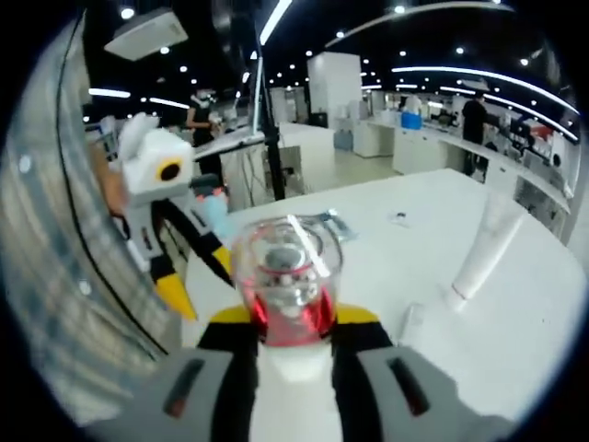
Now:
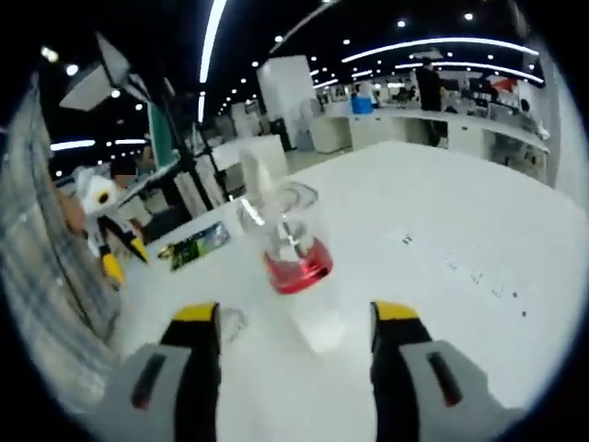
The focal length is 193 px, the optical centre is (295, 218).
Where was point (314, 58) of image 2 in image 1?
[366, 61]
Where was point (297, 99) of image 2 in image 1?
[346, 98]
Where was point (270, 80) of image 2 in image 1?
[320, 73]
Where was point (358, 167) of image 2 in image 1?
[439, 189]
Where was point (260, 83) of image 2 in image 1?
[309, 73]
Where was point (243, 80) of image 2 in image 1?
[292, 66]
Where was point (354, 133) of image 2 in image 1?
[398, 146]
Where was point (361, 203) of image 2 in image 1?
[457, 225]
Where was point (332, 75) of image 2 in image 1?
[377, 81]
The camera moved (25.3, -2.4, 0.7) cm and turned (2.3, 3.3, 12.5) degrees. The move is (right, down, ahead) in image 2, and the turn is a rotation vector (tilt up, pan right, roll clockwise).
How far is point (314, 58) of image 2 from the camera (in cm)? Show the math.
Match in image 1: (366, 61)
Lens distortion: too large to triangulate
Estimated depth ~ 397.8 cm
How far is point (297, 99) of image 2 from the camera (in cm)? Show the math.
Match in image 1: (346, 98)
Lens distortion: too large to triangulate
Estimated depth ~ 393.4 cm
